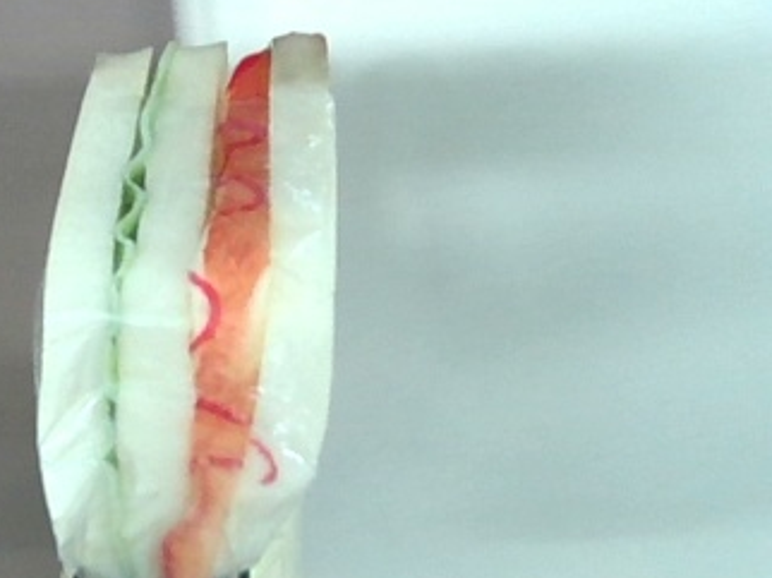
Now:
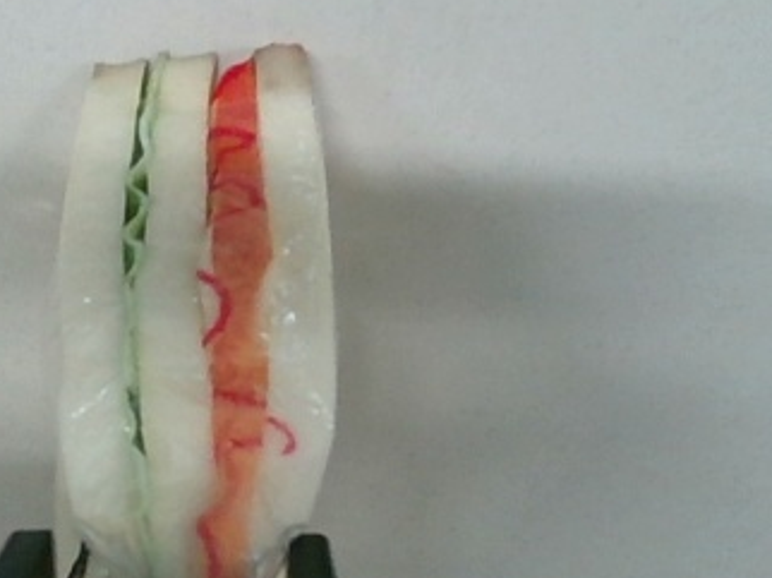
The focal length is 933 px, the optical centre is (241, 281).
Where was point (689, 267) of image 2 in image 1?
out of view
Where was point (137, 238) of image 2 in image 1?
moved
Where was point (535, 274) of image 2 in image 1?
out of view
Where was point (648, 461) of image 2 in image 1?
out of view
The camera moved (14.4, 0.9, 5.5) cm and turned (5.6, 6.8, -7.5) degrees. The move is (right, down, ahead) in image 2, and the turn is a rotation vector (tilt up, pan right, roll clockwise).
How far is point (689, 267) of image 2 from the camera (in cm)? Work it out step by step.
In image 1: out of view, so can't triangulate
Depth by eye ≈ 21.5 cm
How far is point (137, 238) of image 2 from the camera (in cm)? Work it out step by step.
In image 1: it moved, so can't triangulate
Depth by eye ≈ 16.0 cm
